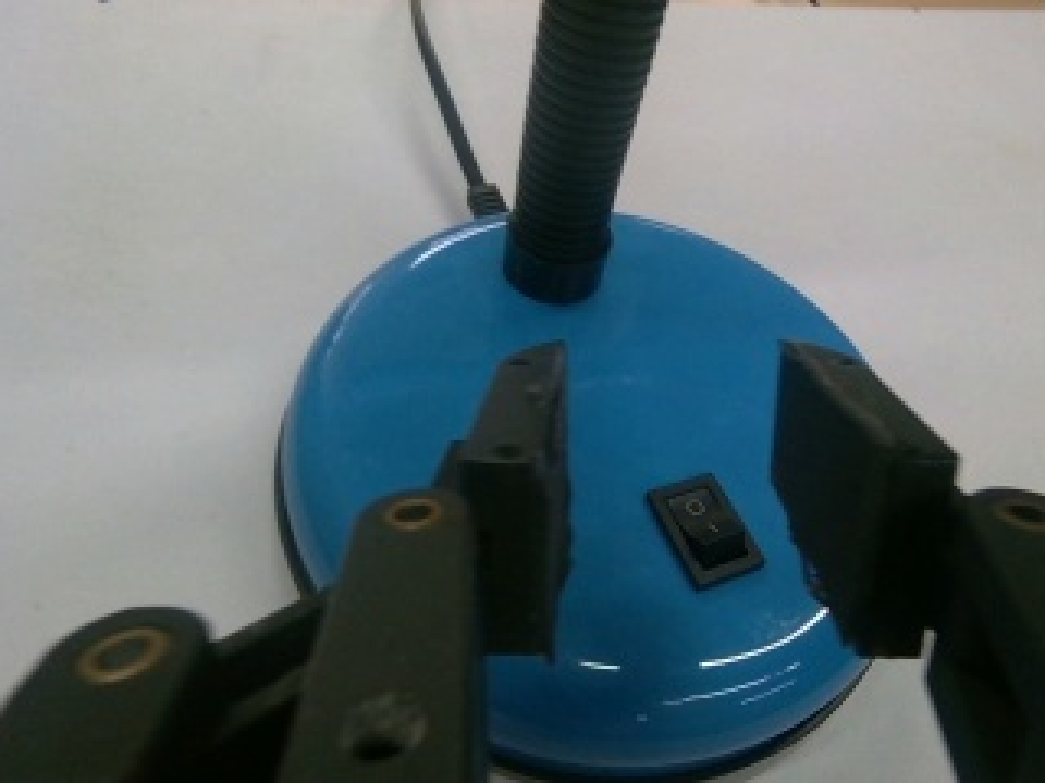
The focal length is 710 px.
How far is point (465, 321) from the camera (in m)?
0.155
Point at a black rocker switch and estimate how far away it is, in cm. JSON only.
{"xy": [710, 536], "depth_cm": 12.7}
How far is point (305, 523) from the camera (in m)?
0.127
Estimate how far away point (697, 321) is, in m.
0.167
